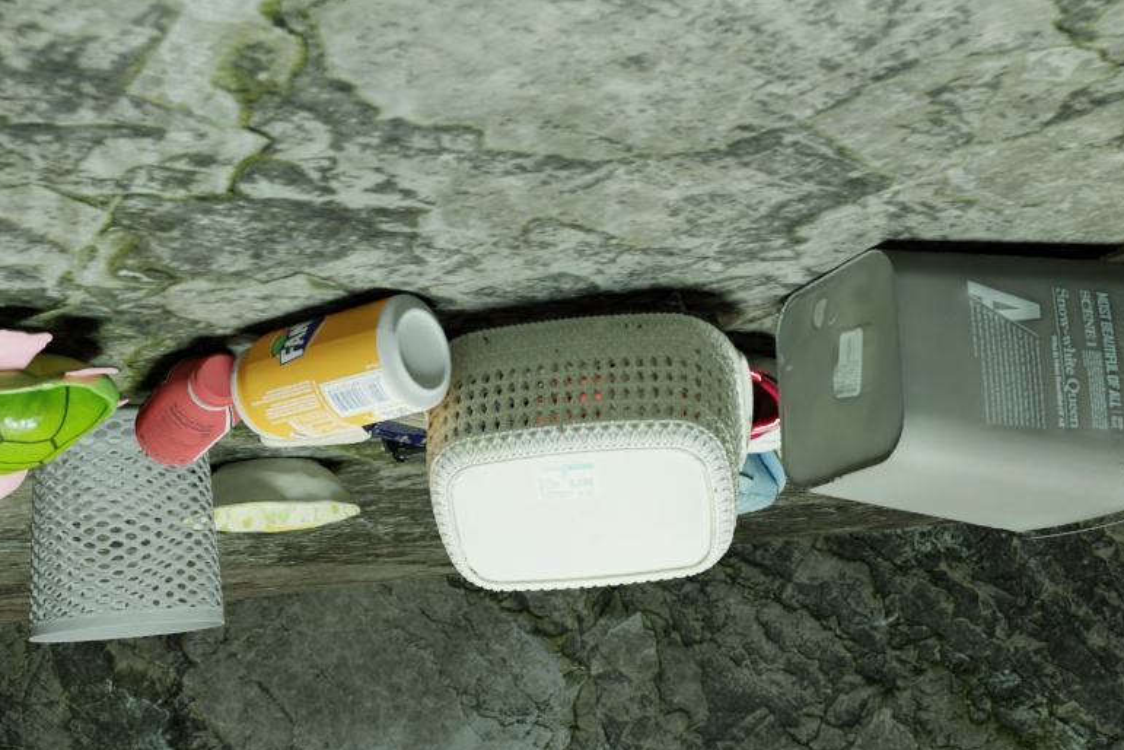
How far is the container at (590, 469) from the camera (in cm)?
96.6
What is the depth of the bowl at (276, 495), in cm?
146.0
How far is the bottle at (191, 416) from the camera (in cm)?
100.8
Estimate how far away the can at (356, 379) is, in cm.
91.9
